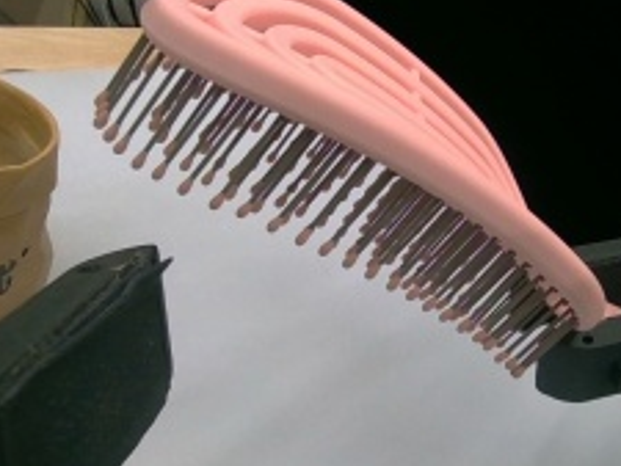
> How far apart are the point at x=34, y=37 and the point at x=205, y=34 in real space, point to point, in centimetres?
approx 43.1 cm
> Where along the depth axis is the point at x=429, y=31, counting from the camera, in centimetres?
Looks like 129.9 cm.
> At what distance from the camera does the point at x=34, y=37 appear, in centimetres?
Approximately 46.8 cm.
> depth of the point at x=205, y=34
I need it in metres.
Maybe 0.096 m.
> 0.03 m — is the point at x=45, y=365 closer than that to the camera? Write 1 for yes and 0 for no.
0
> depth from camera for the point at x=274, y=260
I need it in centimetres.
Estimated at 32.8 cm.
